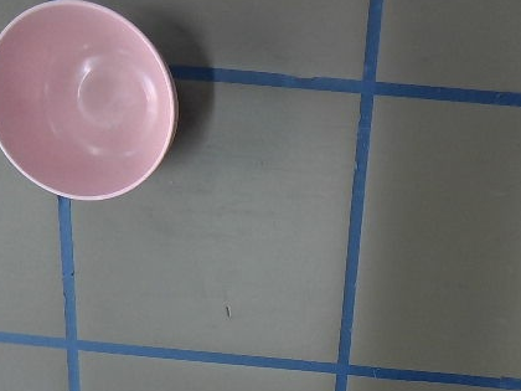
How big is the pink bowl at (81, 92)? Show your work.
Real size ≈ 13.1 cm
Edges: (14, 164), (143, 35)
Size in the image = √((143 − 14)² + (164 − 35)²) = 182 px
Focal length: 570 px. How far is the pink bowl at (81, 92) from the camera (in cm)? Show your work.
Depth = focal length × real size / size in the image = 570 × 13.1 / 182 = 41.0 cm
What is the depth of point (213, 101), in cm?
44.7
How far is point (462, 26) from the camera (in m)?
0.425
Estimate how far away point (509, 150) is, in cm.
44.7
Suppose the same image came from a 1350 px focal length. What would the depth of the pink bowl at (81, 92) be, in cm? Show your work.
Depth = focal length × real size / size in the image = 1350 × 13.1 / 182 = 97.2 cm
